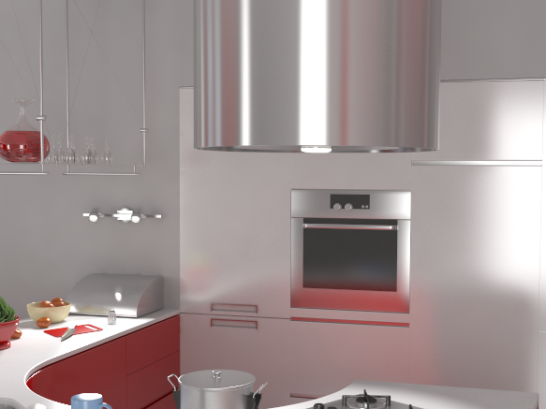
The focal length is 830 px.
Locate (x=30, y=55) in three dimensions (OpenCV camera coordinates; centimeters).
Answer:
(-131, -80, 456)

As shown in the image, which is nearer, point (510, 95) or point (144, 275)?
point (510, 95)

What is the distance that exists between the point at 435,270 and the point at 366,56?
2219 mm

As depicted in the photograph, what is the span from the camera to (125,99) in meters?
4.40

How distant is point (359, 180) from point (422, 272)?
1.78ft

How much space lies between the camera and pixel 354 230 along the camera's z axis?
160 inches

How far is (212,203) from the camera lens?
4270mm

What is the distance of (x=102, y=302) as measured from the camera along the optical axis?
414 cm

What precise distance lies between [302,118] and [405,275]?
2241 millimetres

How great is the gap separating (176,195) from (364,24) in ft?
8.41

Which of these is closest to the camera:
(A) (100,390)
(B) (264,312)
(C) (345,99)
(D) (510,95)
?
(C) (345,99)

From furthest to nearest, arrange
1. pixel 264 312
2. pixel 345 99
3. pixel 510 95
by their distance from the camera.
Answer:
1. pixel 264 312
2. pixel 510 95
3. pixel 345 99

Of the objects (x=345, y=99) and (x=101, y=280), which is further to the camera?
(x=101, y=280)

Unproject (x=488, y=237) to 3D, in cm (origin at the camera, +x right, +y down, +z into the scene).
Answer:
(101, 15, 386)

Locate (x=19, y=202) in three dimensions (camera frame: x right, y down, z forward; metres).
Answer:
(-1.39, -0.01, 4.61)

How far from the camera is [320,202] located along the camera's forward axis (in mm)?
4098

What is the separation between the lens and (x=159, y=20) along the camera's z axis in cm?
432

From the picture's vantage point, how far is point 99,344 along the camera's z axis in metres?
3.57

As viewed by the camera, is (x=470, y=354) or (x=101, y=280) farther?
(x=101, y=280)

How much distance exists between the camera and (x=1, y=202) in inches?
183

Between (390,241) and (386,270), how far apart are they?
0.47 ft

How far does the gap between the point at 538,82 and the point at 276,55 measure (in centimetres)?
224

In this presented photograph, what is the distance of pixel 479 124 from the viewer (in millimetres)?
3858
